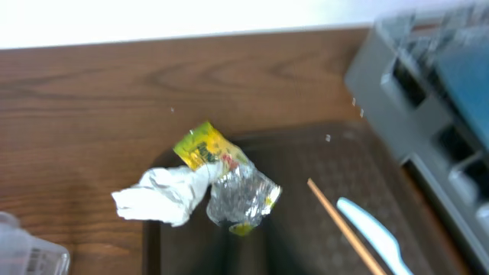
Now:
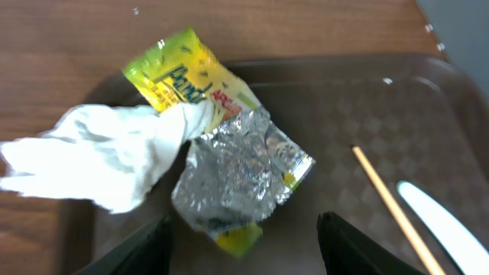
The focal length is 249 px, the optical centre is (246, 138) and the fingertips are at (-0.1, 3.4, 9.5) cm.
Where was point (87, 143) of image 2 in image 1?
[157, 189]
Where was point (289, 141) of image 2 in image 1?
[267, 181]
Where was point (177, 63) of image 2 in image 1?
[201, 141]
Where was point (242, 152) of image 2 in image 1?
[241, 189]
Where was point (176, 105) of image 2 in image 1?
[202, 165]
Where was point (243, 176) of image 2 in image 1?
[242, 202]
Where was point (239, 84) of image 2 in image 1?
[237, 149]
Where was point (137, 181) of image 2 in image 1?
[185, 208]
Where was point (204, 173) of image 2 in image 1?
[221, 201]
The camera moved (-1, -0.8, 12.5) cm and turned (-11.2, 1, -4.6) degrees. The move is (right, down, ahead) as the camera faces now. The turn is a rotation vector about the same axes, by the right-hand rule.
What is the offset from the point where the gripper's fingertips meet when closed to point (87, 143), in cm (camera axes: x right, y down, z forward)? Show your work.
In image 1: (157, 189)
Lens distortion: small
With the camera's turn undone = (157, 189) rotated by (11.2, -1, 4.6) degrees = (152, 133)
Parallax in x = 152 - 87 = 65 px
Pixels from centre = 152 - 246 = -94 px
Depth = (focal length · move right - pixels from centre · move ahead) / parallax = (249 · (-1) - (-94) · 12.5) / 65 = (-249 - (-1175)) / 65 = 926 / 65 = 14.2 cm
Right of the camera = (x - centre x) · depth / focal length = (87 - 246) · 14.2 / 249 = -9.1 cm
Down from the camera = (y - centre y) · depth / focal length = (143 - 138) · 14.2 / 249 = 0.3 cm
Offset = (right, down, depth) - fingertips = (-9.1, 0.3, 14.2) - (-0.1, 3.4, 9.5) = (-9.0, -3.1, 4.7) cm
Would closing now pinch that exact spot? no
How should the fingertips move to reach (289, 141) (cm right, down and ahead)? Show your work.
In image 1: (267, 181)
Lens distortion: small
With the camera's turn undone = (267, 181) rotated by (11.2, -1, 4.6) degrees = (261, 133)
Parallax in x = 261 - 289 = -28 px
Pixels from centre = 261 - 246 = 15 px
Depth = (focal length · move right - pixels from centre · move ahead) / parallax = (249 · (-1) - 15 · 12.5) / (-28) = (-249 - 187.5) / (-28) = -436.5 / (-28) = 15.6 cm
Right of the camera = (x - centre x) · depth / focal length = (289 - 246) · 15.6 / 249 = 2.7 cm
Down from the camera = (y - centre y) · depth / focal length = (141 - 138) · 15.6 / 249 = 0.2 cm
Offset = (right, down, depth) - fingertips = (2.7, 0.2, 15.6) - (-0.1, 3.4, 9.5) = (2.8, -3.2, 6.1) cm
Would closing now pinch that exact spot? no
